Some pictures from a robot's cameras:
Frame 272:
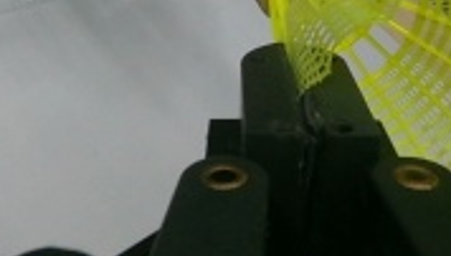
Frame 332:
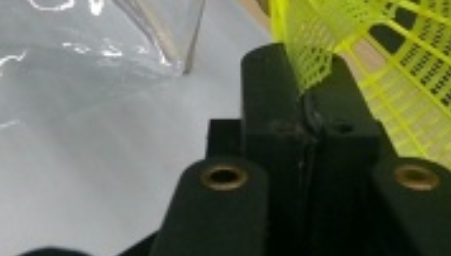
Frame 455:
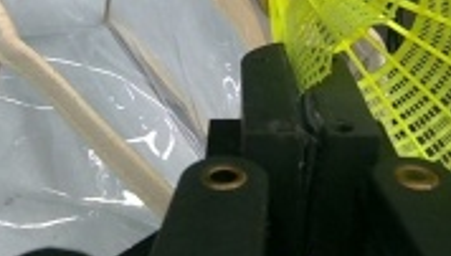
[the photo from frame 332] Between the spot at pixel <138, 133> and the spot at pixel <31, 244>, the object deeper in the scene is the spot at pixel <138, 133>.
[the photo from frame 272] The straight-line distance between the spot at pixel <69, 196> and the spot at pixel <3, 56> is 9.9 cm.
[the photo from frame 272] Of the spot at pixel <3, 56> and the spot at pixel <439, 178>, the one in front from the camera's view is the spot at pixel <439, 178>.
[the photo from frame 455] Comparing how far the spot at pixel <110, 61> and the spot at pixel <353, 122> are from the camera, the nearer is the spot at pixel <353, 122>.
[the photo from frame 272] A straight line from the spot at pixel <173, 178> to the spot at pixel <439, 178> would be 24.5 cm long.
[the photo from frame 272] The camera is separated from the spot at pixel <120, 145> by 31.3 cm.
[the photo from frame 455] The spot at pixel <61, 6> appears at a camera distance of 43.3 cm.
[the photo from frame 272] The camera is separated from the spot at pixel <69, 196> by 29.2 cm.
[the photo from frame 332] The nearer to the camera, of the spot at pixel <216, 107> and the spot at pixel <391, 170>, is the spot at pixel <391, 170>.
